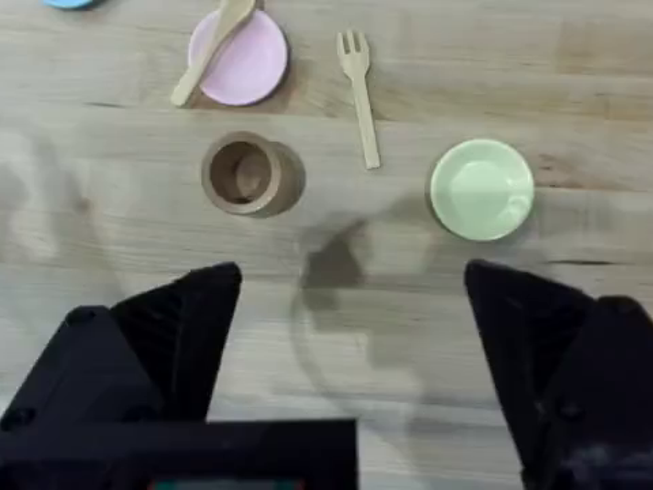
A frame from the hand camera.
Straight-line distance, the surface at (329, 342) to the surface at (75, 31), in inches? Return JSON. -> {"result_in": 13.0}
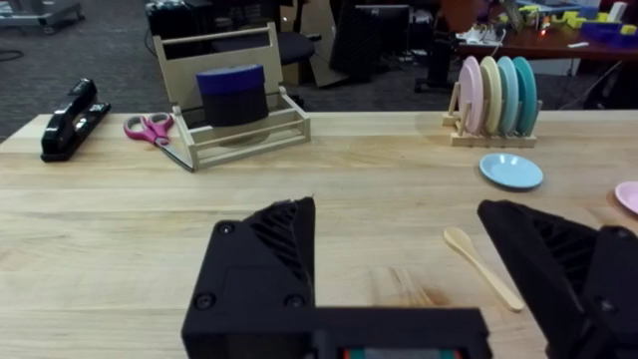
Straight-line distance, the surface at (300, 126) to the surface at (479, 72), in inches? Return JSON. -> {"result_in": 10.5}
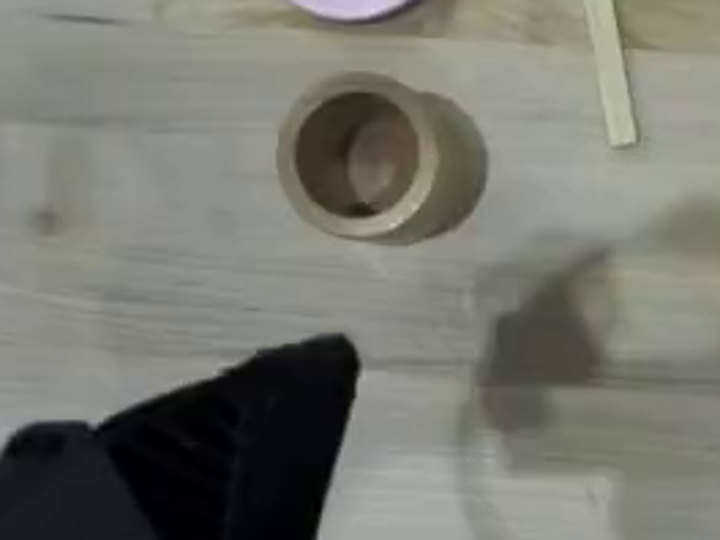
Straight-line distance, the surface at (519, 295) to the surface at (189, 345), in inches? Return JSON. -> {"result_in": 5.4}
